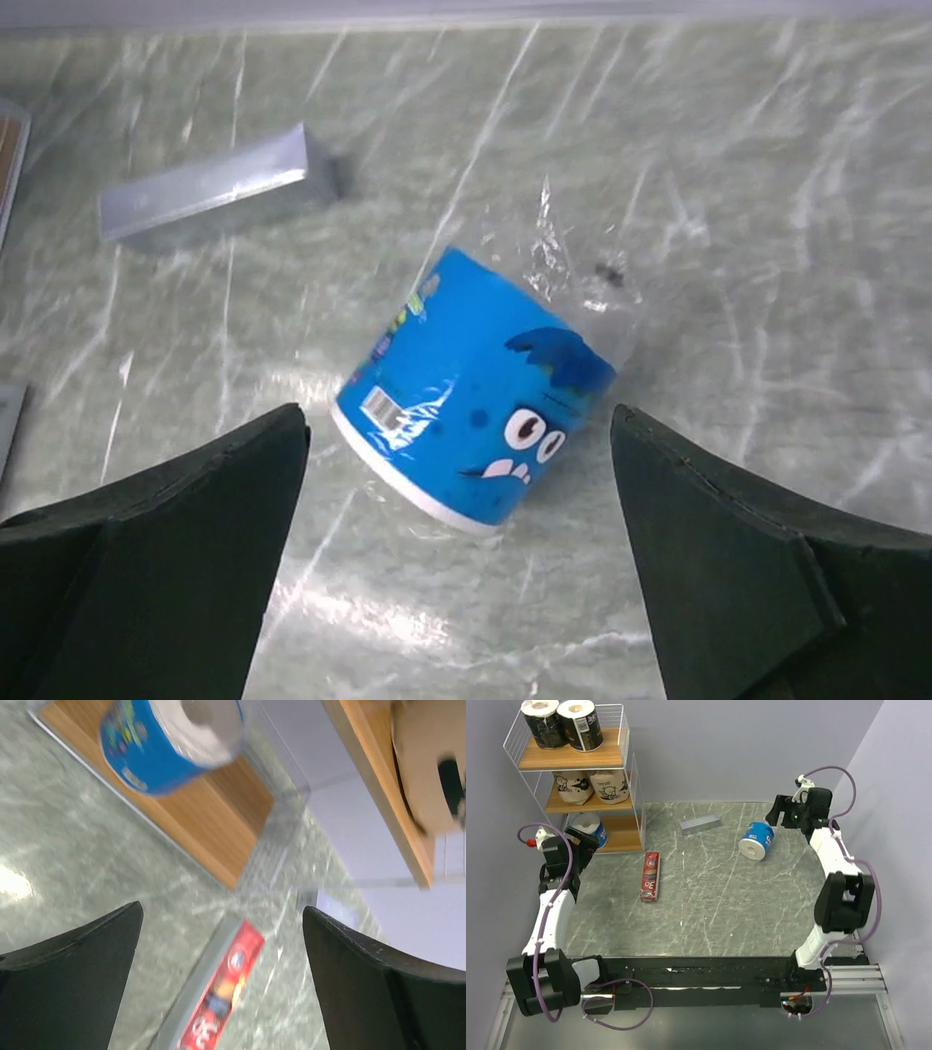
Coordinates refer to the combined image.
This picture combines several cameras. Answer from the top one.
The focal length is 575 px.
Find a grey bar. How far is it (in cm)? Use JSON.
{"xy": [212, 181], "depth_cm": 39.0}
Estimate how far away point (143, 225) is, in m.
0.400
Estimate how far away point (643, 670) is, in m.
0.313
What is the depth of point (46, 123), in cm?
50.3
